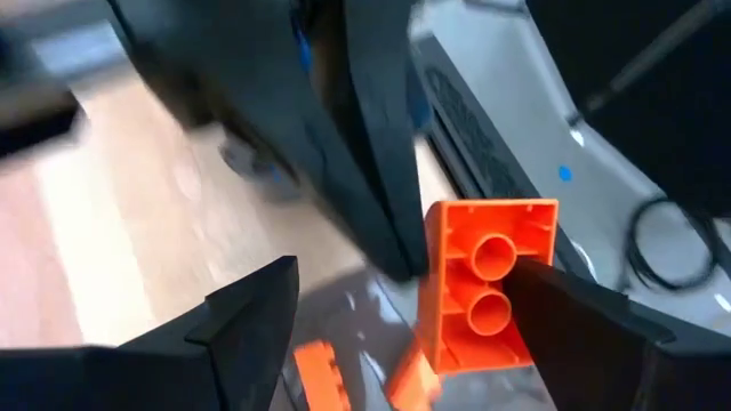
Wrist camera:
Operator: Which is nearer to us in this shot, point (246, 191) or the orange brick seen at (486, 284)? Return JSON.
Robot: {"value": "orange brick seen at (486, 284)"}
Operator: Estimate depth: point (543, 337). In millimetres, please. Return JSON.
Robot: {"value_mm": 86}
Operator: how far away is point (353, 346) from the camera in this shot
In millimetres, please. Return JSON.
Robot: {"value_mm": 274}
